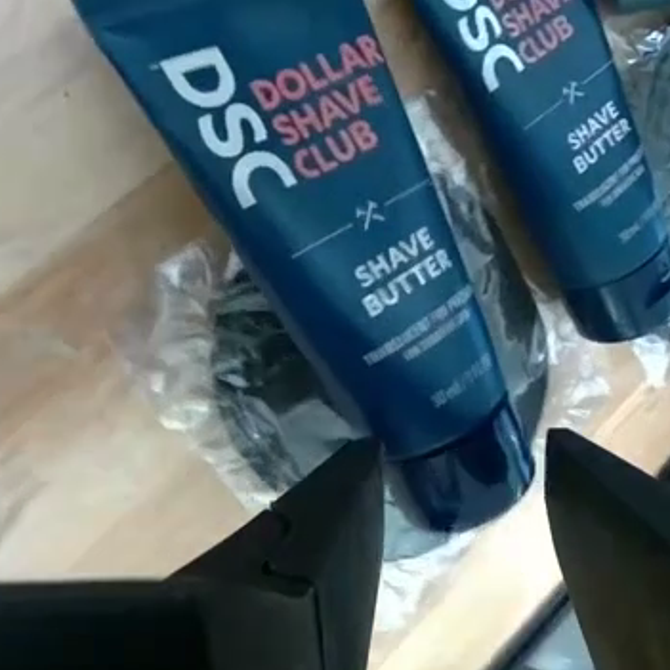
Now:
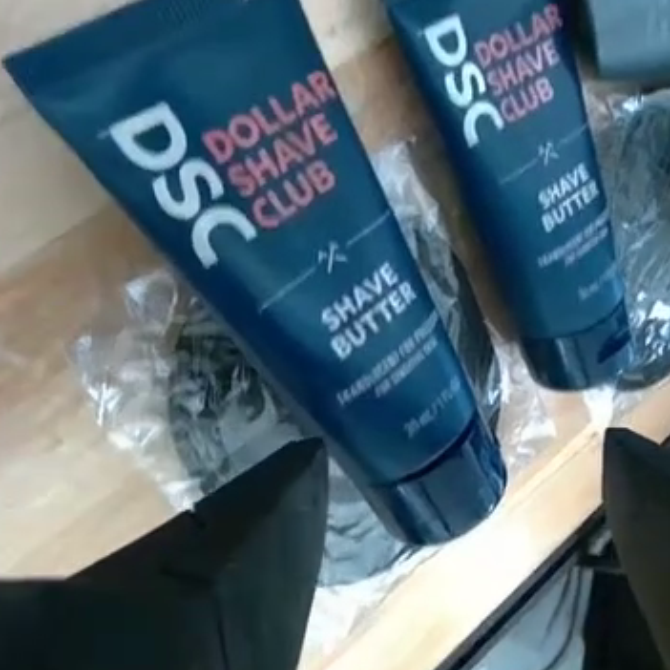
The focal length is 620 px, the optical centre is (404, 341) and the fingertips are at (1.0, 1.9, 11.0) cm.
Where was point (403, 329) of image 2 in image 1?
[437, 295]
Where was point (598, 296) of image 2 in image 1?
[639, 238]
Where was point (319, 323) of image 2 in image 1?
[352, 278]
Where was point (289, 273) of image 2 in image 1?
[325, 226]
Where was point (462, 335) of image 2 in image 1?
[502, 291]
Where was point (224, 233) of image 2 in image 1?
[264, 176]
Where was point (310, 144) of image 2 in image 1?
[355, 103]
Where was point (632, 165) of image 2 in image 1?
[663, 101]
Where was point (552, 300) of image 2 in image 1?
[591, 246]
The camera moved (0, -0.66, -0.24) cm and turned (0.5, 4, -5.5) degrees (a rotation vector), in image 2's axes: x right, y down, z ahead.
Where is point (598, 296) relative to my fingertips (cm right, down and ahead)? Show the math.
In image 1: (639, 238)
Lens distortion: small
With the camera's turn undone = (639, 238) rotated by (-0.5, -4, 5.5) degrees = (599, 266)
Shift in y = 266 − 296 = -30 px
Pixels from centre = 266 − 341 = -75 px
Depth = (focal length × move down − pixels from centre × move ahead) ÷ shift = (620 × (-0.66) − (-75) × (-0.24)) ÷ (-30) = (-409.2 − 18) ÷ (-30) = -427.2 ÷ (-30) = 14.2 cm
Right of the camera = (x − centre x) × depth ÷ focal length = (598 − 404) × 14.2 ÷ 620 = 4.4 cm
Down from the camera = (y − centre y) × depth ÷ focal length = (296 − 341) × 14.2 ÷ 620 = -1.0 cm
From the fingertips = (right, down, depth) − fingertips = (4.4, -1.0, 14.2) − (1.0, 1.9, 11.0) = (3.4, -2.9, 3.2) cm
Between the fingers? no
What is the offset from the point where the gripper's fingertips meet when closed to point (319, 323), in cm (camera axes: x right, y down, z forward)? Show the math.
In image 1: (352, 278)
Lens distortion: small
With the camera's turn undone = (352, 278) rotated by (-0.5, -4, 5.5) degrees = (314, 276)
Shift in y = 276 − 323 = -47 px
Pixels from centre = 276 − 341 = -65 px
Depth = (focal length × move down − pixels from centre × move ahead) ÷ shift = (620 × (-0.66) − (-65) × (-0.24)) ÷ (-47) = (-409.2 − 15.6) ÷ (-47) = -424.8 ÷ (-47) = 9.0 cm
Right of the camera = (x − centre x) × depth ÷ focal length = (319 − 404) × 9.0 ÷ 620 = -1.2 cm
Down from the camera = (y − centre y) × depth ÷ focal length = (323 − 341) × 9.0 ÷ 620 = -0.3 cm
From the fingertips = (right, down, depth) − fingertips = (-1.2, -0.3, 9.0) − (1.0, 1.9, 11.0) = (-2.2, -2.2, -2.0) cm
Between the fingers? no
